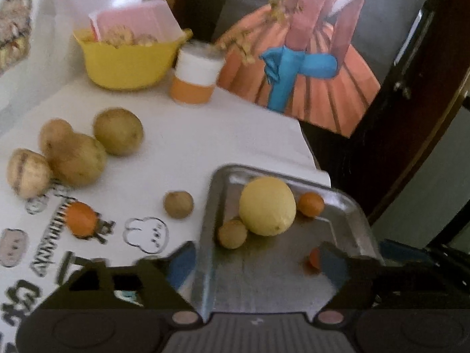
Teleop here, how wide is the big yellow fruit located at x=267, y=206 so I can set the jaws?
Around 5.4 centimetres across.

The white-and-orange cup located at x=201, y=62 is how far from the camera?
It's 35.6 centimetres away.

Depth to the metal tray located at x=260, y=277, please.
21.1 centimetres.

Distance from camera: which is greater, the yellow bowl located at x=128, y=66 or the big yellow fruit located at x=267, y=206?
The yellow bowl sits farther back.

